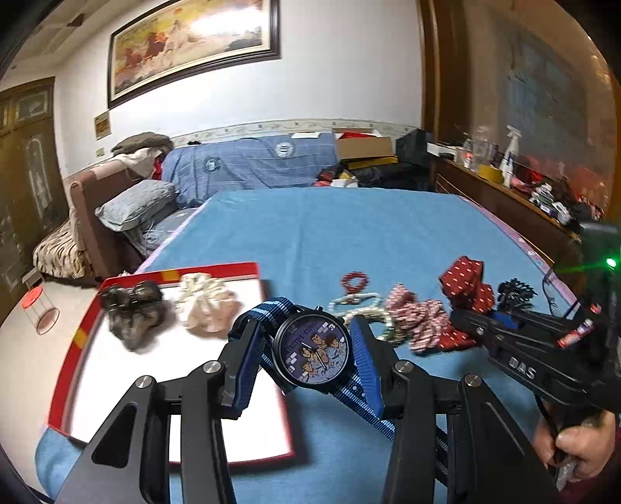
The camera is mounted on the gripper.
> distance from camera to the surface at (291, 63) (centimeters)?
142.1 cm
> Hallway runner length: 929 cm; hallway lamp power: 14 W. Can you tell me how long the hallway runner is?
The hallway runner is 929 cm long.
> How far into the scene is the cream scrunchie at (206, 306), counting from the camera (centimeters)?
24.8 cm
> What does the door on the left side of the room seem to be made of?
Wood, by the look of it.
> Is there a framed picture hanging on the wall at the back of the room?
Yes, there is.
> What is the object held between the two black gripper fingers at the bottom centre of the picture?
It's a watch with a dark blue patterned strap.
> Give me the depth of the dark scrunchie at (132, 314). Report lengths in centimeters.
22.3 cm
